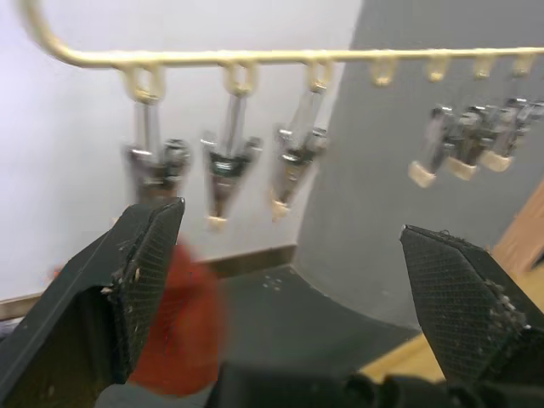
Estimate how far from the lens the spot at (430, 266) is. Give it in centimeters.
About 9.1 cm
Estimate how far from the lens the spot at (477, 295) is. Give it in centimeters.
About 7.1 cm
Estimate how far from the lens the spot at (133, 221) is. Give it in centimeters.
About 7.7 cm
Estimate how far from the lens the spot at (159, 269) is. Give it in centimeters.
About 8.2 cm
Estimate how far from the lens the spot at (127, 302) is. Give it in centimeters.
About 6.5 cm
Estimate how far from the lens the spot at (136, 256) is. Give it in centimeters.
About 6.8 cm
How much distance separates the camera from the spot at (172, 225) (centimeters)?
About 9.4 cm
